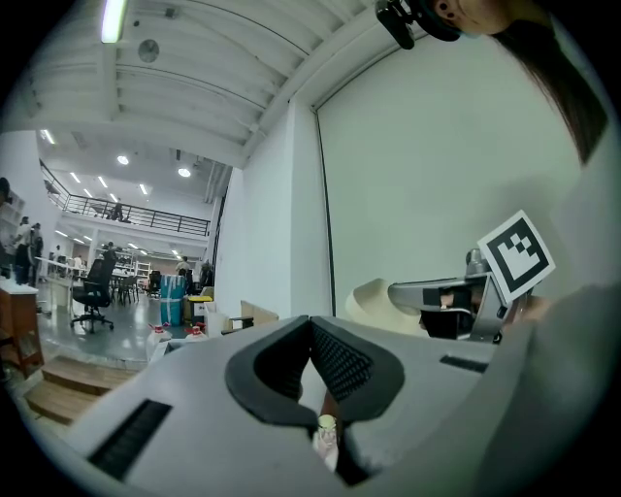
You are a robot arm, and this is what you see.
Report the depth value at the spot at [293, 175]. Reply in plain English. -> Maybe 2.3 feet.
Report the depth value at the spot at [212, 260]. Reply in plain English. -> Maybe 15.9 feet.
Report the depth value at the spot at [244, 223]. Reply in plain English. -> Maybe 4.3 feet.
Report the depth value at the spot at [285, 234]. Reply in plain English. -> Maybe 2.1 feet.
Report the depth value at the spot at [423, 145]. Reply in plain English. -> Maybe 1.4 feet.
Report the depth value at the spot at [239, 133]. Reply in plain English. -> Maybe 4.9 feet.
